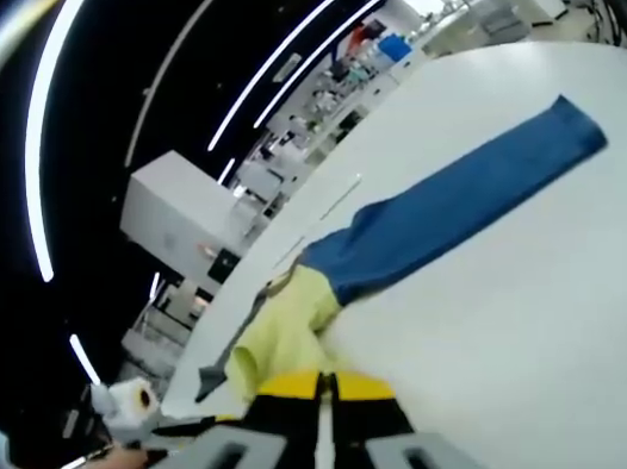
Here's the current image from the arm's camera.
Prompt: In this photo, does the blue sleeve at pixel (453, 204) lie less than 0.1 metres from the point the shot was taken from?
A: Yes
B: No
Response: B

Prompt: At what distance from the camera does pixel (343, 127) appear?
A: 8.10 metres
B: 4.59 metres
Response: B

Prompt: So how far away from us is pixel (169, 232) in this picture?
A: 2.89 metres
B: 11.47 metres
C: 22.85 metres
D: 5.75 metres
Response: A

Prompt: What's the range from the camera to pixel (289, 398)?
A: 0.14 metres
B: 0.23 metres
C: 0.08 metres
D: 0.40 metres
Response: C

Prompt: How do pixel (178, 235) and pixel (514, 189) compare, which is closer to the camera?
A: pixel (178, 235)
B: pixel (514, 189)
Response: B

